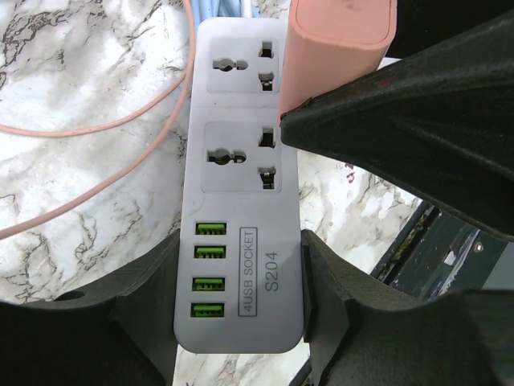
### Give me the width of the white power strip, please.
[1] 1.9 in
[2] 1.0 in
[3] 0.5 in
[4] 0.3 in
1

